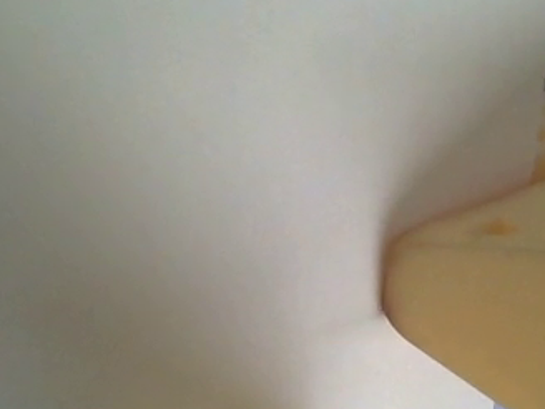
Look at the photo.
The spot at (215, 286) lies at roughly 3 in from the camera.
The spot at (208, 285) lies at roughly 3 in from the camera.
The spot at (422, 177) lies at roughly 4 in from the camera.
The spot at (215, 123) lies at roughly 3 in from the camera.
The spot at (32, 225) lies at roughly 3 in from the camera.
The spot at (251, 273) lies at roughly 3 in from the camera.
